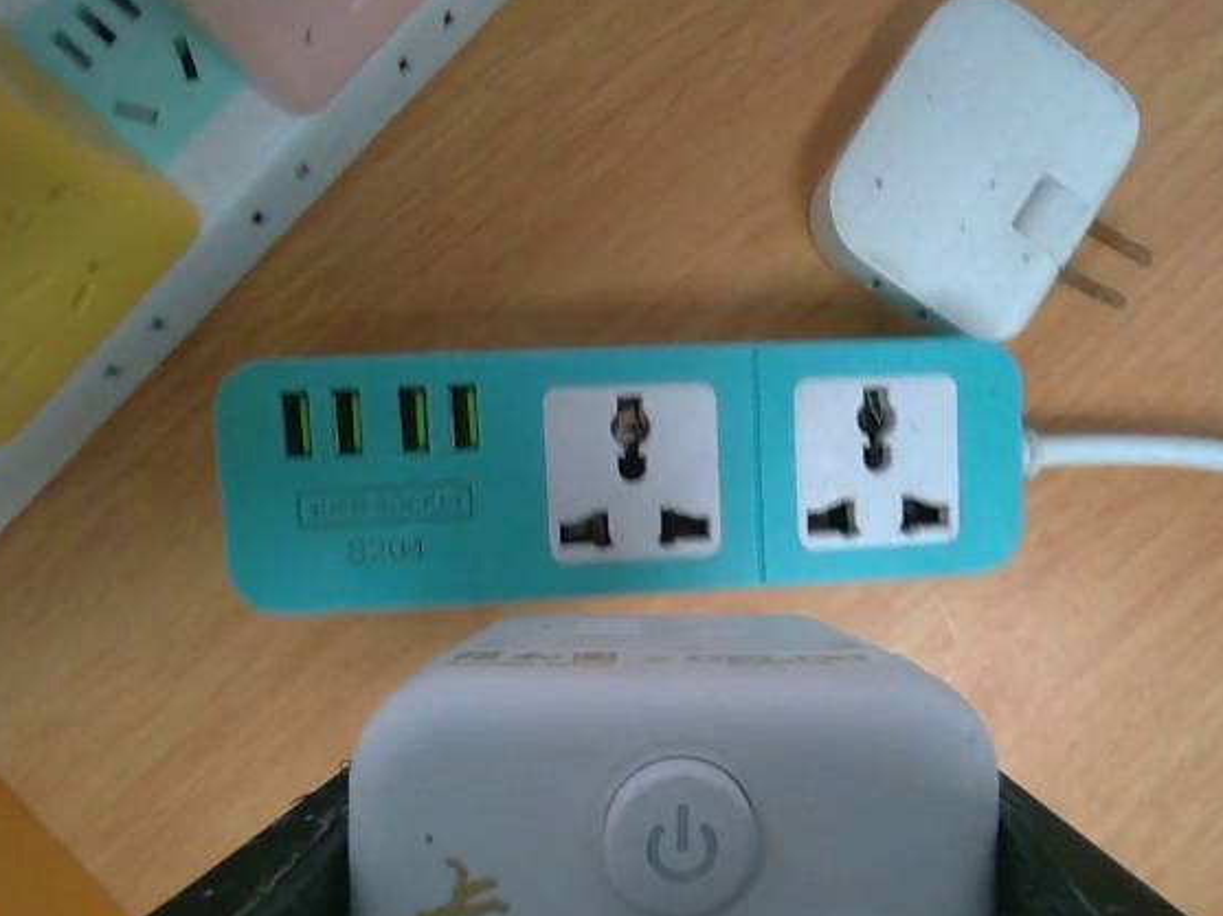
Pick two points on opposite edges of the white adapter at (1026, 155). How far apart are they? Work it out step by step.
Physical span ≈ 6.6 cm
Edges: (921, 320), (1087, 61)
Span in the image = √((1087 − 921)² + (320 − 61)²) = 308 px
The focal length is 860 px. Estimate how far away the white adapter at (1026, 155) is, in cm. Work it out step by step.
Distance = focal length × physical span / span in the image = 860 × 6.6 / 308 = 18.4 cm
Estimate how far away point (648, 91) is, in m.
0.19
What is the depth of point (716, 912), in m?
0.07
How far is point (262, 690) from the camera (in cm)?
19.4
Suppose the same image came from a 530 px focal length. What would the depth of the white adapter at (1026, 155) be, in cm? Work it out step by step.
Distance = focal length × physical span / span in the image = 530 × 6.6 / 308 = 11.4 cm
